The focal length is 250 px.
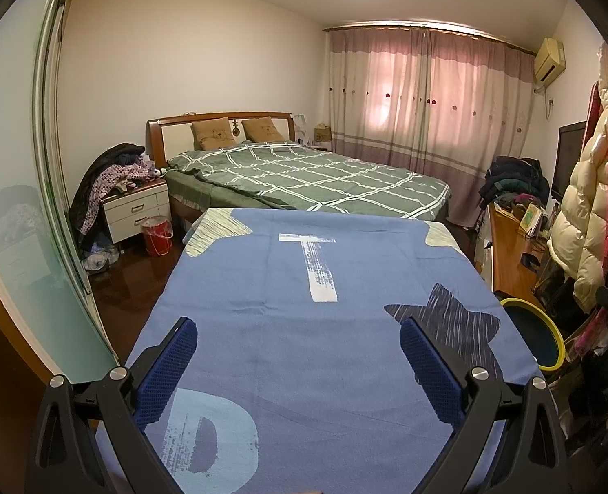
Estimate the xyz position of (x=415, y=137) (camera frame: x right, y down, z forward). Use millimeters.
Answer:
(1424, -1396, 2753)

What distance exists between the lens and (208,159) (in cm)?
191.6

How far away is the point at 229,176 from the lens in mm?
1629

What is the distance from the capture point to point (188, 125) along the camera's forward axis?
6.659 feet

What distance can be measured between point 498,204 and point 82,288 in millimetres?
3321

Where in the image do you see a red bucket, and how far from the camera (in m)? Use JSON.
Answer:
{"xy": [157, 236], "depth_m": 1.663}

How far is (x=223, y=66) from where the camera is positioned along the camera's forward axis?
2067 mm

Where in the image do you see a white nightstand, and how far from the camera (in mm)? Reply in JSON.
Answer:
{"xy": [135, 211], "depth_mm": 1625}

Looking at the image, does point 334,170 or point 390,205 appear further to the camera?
point 334,170

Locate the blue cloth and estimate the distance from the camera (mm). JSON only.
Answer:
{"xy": [298, 350], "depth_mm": 283}

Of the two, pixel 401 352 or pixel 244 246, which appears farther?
pixel 244 246

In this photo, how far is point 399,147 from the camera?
9.682 feet

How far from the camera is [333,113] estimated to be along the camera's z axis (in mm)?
3334

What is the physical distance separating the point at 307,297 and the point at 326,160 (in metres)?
2.264

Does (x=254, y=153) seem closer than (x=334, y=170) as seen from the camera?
No

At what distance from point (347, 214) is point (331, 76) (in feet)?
11.602

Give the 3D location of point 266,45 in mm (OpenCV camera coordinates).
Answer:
(-428, -2456, 2303)

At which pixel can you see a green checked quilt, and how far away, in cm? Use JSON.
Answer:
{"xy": [310, 175], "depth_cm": 181.7}

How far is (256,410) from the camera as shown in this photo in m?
0.209

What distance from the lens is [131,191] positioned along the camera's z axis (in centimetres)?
156.4

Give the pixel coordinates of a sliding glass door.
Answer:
(21,228)

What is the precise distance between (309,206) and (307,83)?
285.2 cm
